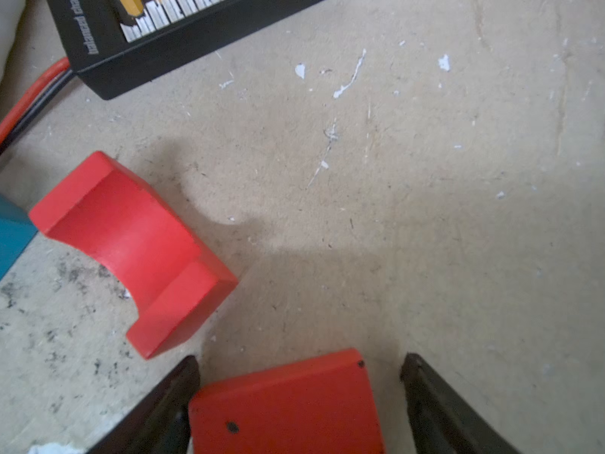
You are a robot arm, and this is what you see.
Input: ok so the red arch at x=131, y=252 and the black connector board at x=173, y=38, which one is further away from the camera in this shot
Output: The black connector board is further away.
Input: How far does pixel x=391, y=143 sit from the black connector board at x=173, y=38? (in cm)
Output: That's roughly 11.0 centimetres.
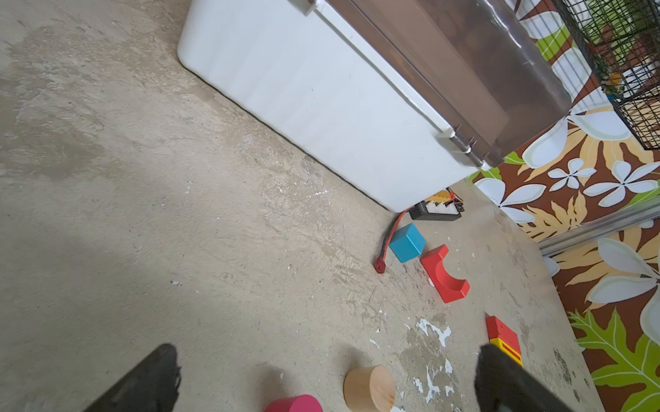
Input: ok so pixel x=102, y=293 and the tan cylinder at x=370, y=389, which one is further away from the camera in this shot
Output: The tan cylinder at x=370, y=389 is further away.
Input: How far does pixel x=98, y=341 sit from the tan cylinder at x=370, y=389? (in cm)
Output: That's roughly 17.8 centimetres.
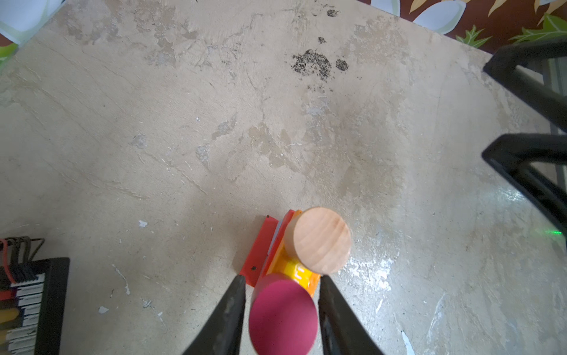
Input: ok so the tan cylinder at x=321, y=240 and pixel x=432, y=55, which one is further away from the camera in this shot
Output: Pixel x=432, y=55 is further away.
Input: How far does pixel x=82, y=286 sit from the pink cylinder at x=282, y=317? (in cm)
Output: That's roughly 20.5 centimetres.
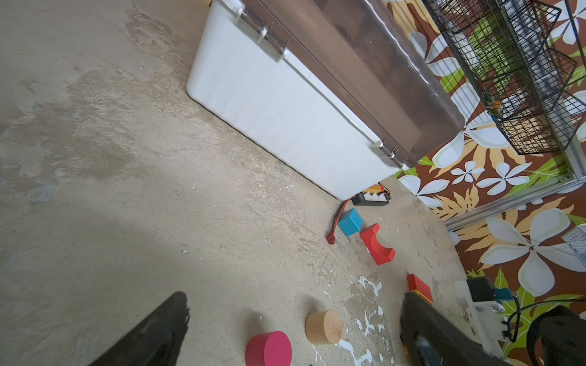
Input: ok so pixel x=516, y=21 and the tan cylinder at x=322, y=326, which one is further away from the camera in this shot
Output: Pixel x=516, y=21 is further away.
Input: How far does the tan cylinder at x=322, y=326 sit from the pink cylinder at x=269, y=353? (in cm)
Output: That's roughly 7.1 centimetres.
